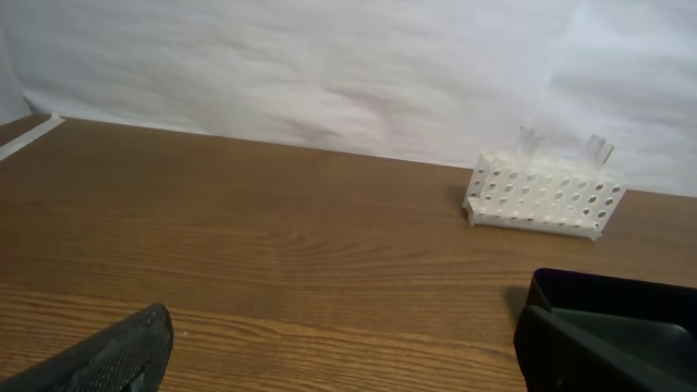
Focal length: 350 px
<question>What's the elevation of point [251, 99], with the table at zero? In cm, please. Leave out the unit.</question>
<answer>7.4</answer>
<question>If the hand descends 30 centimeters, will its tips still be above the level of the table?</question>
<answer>nope</answer>
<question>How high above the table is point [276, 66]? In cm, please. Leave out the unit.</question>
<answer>13.3</answer>
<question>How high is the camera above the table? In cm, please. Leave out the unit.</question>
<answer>25.1</answer>
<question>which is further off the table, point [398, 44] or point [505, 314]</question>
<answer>point [398, 44]</answer>
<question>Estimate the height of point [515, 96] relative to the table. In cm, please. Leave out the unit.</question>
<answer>13.4</answer>
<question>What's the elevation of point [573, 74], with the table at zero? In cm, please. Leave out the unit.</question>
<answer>17.9</answer>
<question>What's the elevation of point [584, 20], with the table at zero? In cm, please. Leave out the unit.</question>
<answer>25.5</answer>
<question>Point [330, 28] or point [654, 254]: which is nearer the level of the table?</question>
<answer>point [654, 254]</answer>
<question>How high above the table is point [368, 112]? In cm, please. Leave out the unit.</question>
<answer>7.5</answer>
